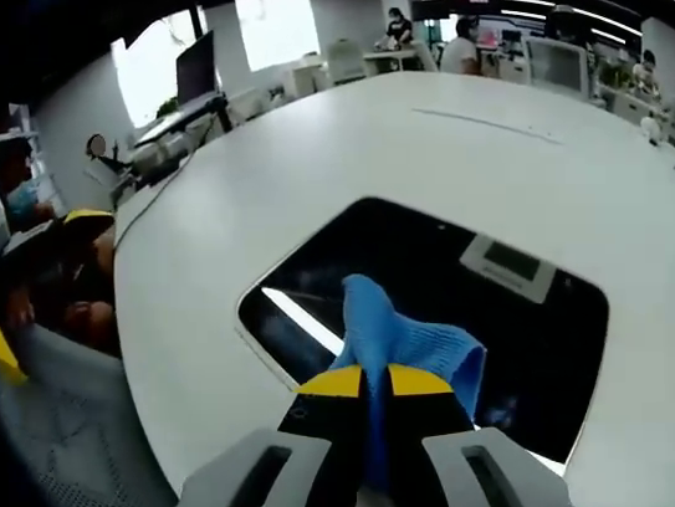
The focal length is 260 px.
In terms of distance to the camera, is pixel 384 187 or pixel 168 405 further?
pixel 384 187

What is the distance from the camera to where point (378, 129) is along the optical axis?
38.5 cm

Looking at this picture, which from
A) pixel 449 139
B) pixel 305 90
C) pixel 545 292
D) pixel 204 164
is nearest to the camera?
pixel 545 292

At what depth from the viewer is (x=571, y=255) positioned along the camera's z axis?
144 millimetres

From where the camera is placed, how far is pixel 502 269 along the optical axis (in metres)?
0.150

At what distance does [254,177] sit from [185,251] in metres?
0.148

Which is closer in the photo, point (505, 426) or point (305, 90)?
point (505, 426)

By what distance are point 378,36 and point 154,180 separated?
669.6 centimetres

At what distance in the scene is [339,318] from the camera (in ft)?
0.510

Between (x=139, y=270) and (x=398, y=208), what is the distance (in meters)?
0.307

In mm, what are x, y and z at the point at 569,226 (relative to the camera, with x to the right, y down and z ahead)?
(203, -23, 163)

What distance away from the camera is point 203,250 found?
0.817 feet

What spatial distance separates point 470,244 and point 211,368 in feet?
0.658

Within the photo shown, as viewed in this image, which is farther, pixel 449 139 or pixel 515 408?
pixel 449 139

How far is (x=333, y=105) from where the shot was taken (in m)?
0.589

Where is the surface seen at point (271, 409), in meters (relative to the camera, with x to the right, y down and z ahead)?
(-0.039, 0.088, 0.127)

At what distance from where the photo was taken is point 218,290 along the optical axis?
0.667 feet

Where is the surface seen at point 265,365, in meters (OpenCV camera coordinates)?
(-0.045, 0.069, 0.148)

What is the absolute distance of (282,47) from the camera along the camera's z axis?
392.5cm

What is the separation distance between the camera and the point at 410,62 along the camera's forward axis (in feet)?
9.945

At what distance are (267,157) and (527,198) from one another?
0.367 m

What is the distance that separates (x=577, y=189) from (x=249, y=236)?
1.176 ft

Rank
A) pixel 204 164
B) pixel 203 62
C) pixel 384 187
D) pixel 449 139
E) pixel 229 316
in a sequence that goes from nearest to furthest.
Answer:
pixel 229 316 < pixel 384 187 < pixel 449 139 < pixel 204 164 < pixel 203 62
